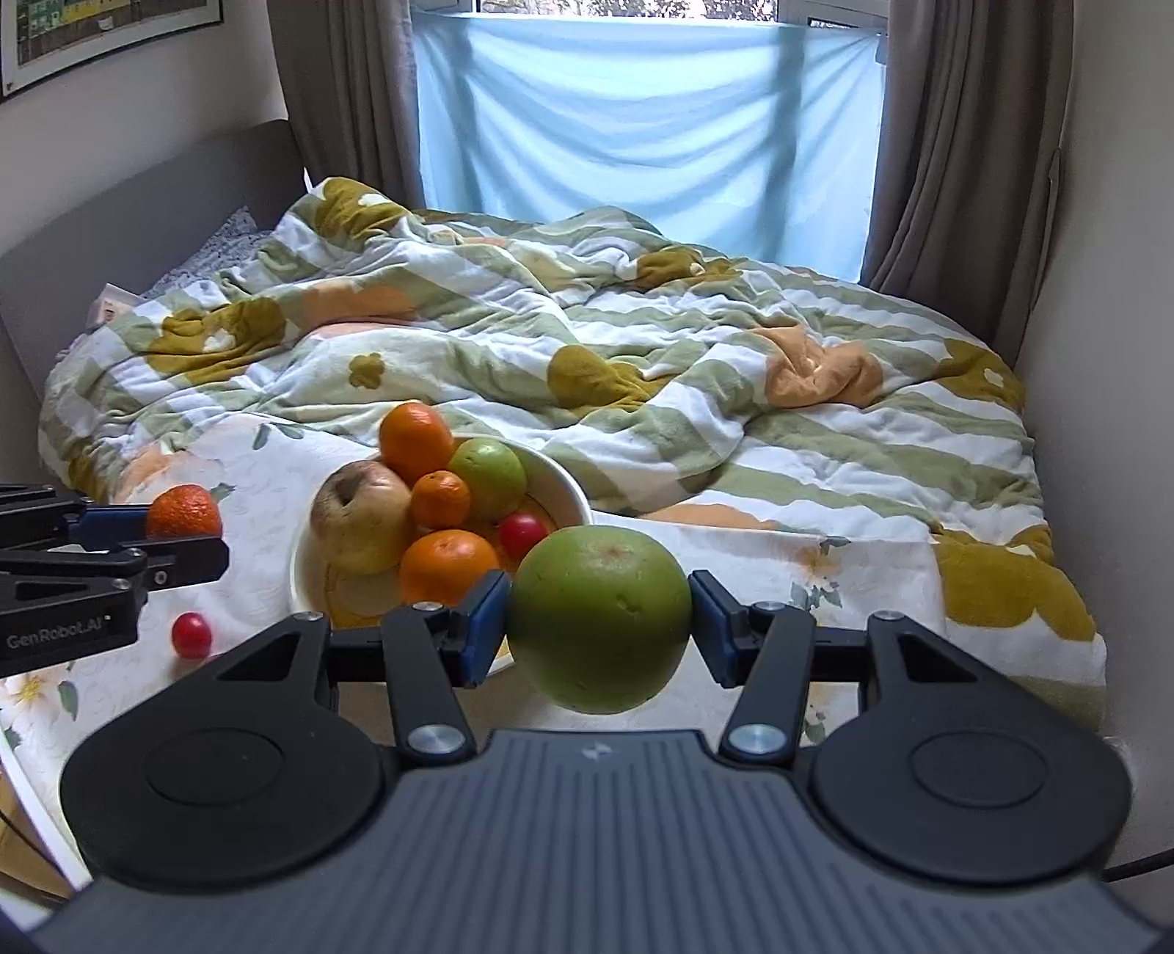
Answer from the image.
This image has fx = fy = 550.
Question: Could you tell me how far apart the bowl located at (566, 477) and the large green fruit located at (600, 619) really are? Round it.
Answer: 10 in

Question: Is the large green fruit's width bigger than 3 in?
Answer: Nope

Question: Quick one: the small red tomato or the large green fruit, which is farther out from the camera?
Answer: The small red tomato

Question: Based on this photo, what's the distance between the small red tomato located at (193, 635) and the flowered tablecloth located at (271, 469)? Round it.
Answer: 7 in

